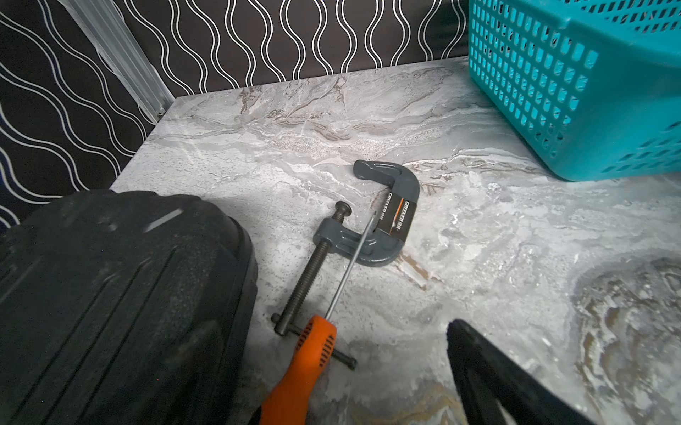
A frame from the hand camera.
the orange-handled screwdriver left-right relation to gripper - left
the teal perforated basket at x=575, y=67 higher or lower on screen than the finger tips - higher
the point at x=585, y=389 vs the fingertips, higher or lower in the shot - lower
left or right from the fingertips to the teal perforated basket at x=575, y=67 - right
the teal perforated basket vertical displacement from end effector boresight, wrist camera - up 9.1cm
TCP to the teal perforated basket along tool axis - 10.2cm
